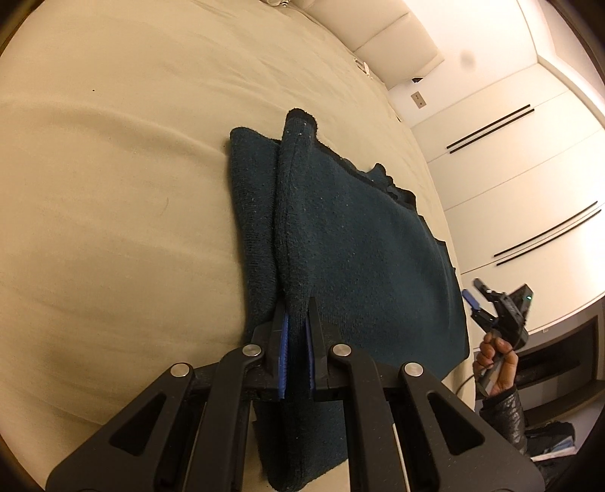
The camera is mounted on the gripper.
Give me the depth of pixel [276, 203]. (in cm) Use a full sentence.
From the viewpoint of this photo, pixel [276, 203] is 13.0 centimetres away.

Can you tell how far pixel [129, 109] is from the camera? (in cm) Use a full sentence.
Pixel [129, 109] sits 9.6 centimetres from the camera.

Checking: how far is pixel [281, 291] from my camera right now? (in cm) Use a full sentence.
Pixel [281, 291] sits 10.9 centimetres from the camera.

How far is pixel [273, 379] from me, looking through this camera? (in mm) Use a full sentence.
From the viewpoint of this photo, pixel [273, 379] is 64 millimetres away.

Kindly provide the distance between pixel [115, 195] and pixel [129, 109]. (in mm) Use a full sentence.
The real-world distance between pixel [115, 195] and pixel [129, 109] is approximately 63 millimetres.

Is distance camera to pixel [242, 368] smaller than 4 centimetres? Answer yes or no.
No

